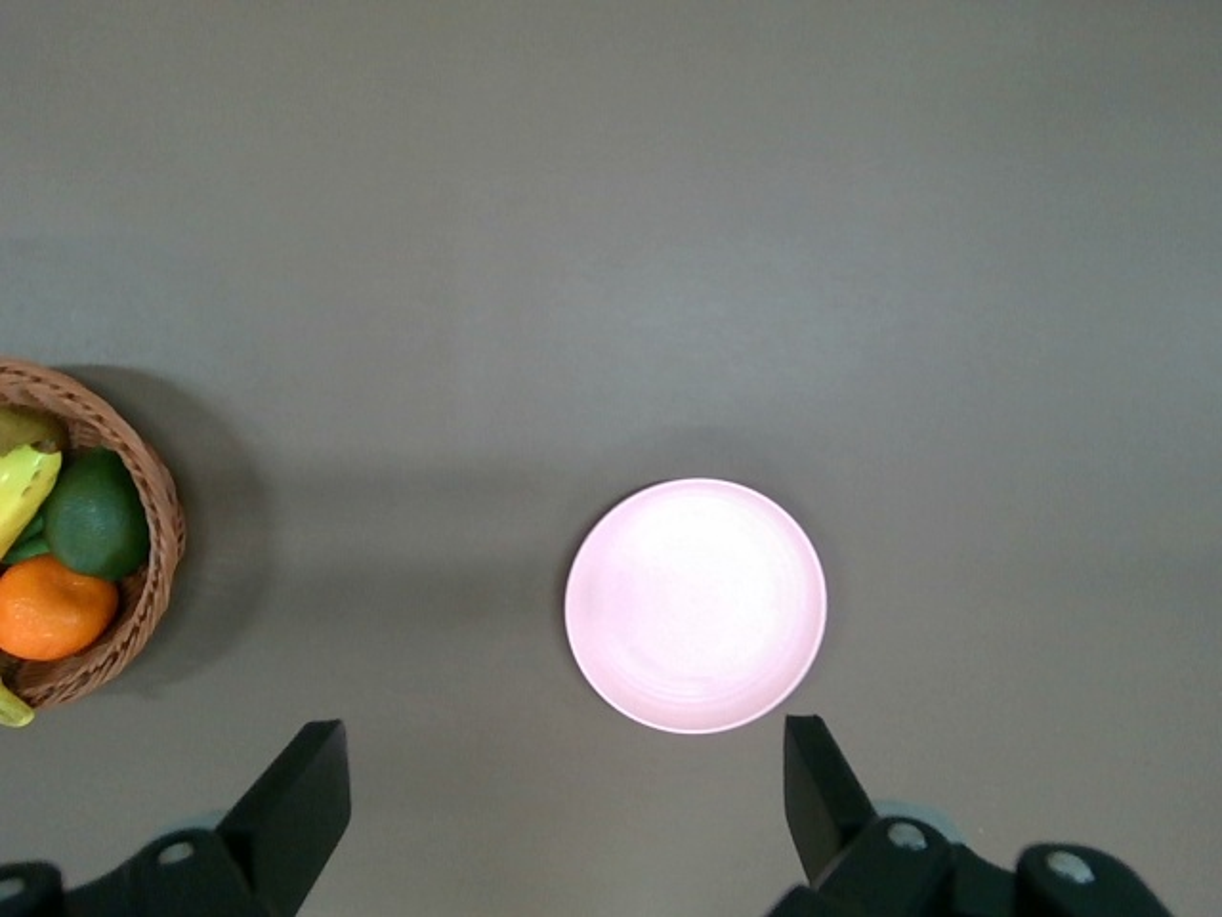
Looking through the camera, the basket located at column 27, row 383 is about 0.482m away.
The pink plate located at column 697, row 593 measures 0.196m across.
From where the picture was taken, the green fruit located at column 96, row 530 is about 0.486m away.
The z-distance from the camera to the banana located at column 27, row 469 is 0.463m.
